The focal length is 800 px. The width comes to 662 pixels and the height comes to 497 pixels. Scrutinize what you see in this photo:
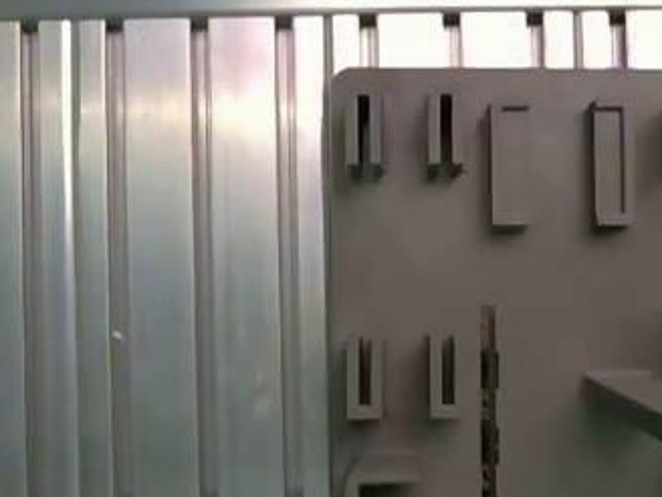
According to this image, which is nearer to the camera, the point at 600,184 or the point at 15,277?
the point at 600,184

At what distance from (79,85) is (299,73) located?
102mm

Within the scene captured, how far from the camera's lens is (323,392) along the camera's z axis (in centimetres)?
37.4

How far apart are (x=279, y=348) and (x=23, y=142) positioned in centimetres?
15.4

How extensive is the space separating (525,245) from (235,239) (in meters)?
0.135

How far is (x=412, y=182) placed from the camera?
0.370 metres

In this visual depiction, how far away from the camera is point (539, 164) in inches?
14.31

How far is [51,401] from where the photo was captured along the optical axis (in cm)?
38.7

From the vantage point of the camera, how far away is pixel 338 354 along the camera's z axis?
371 mm

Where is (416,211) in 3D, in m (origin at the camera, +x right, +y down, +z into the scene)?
(0.040, -0.017, 0.369)

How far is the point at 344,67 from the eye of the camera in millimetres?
377

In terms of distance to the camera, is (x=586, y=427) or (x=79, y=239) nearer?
(x=586, y=427)

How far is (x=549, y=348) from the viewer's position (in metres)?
0.358

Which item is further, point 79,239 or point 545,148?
point 79,239

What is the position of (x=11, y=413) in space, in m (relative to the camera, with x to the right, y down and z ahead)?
(-0.147, 0.077, 0.388)

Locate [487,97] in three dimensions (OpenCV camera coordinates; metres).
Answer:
(0.073, -0.070, 0.368)

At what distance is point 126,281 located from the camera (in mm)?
387

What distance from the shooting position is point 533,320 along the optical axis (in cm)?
36.0

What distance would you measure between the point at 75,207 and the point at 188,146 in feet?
0.195

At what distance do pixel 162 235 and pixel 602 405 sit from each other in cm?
21.7

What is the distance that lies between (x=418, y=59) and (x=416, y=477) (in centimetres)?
19.1
